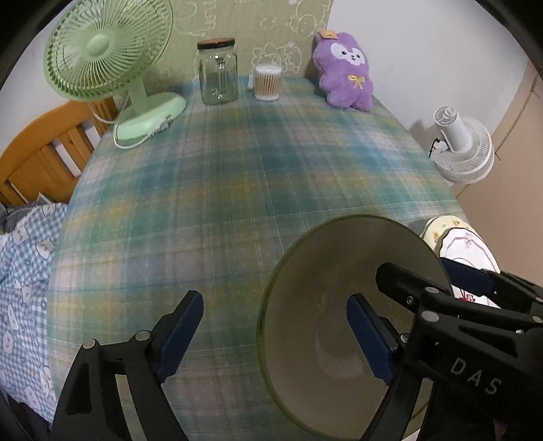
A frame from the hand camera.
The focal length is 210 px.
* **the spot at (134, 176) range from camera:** 10 inches
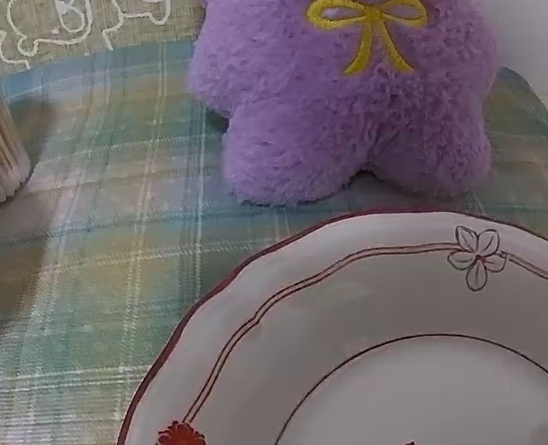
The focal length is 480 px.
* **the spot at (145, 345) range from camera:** 6 inches
